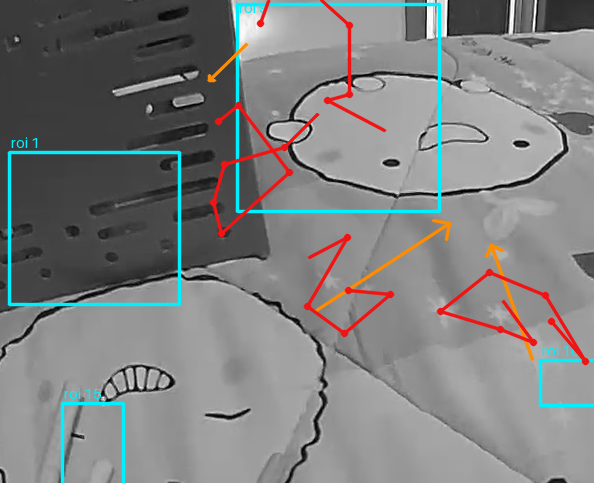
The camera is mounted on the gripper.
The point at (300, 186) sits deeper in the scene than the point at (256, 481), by 118 mm.
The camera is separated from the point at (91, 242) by 207 mm.
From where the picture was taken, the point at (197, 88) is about 186 mm away.
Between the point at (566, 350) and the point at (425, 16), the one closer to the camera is the point at (566, 350).
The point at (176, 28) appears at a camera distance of 174 mm.
